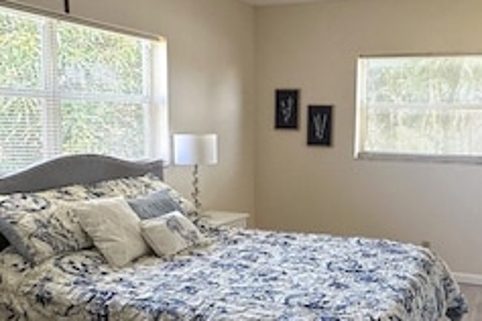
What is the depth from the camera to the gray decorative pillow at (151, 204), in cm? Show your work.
Edges: (132, 209), (179, 197)
Real size across the line of sight: about 30.4 cm
Size in pixels = sqrt((179 - 132)^2 + (209 - 197)^2) = 49 px
Focal length: about 540 px
Distance from the camera = focal length * real size / size in pixels = 540 * 30.4 / 49 = 335.0 cm
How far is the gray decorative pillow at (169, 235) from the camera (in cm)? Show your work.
Edges: (146, 242), (198, 227)
Real size across the line of sight: about 31.5 cm
Size in pixels = sqrt((198 - 146)^2 + (242 - 227)^2) = 54 px
Distance from the camera = focal length * real size / size in pixels = 540 * 31.5 / 54 = 315.0 cm
